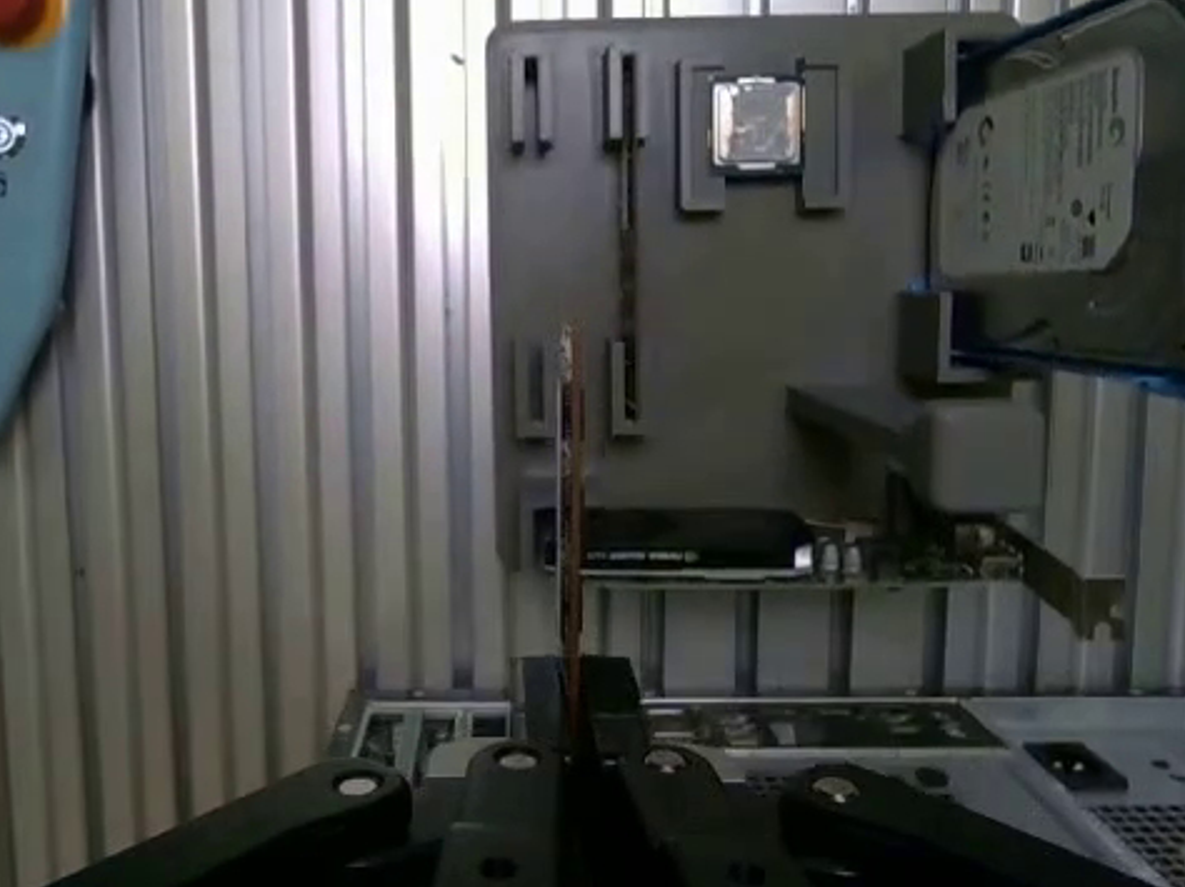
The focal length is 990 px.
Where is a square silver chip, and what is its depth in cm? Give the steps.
Location: (753, 108)
Edges: (758, 76), (758, 171)
Span in the image = 171 - 76 = 95 px
Real span ≈ 3.5 cm
Distance from the camera = focal length · real span / span in the image = 990 · 3.5 / 95 = 36.5 cm
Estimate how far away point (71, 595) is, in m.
0.41
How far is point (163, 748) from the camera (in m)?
0.42
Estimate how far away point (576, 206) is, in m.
0.39
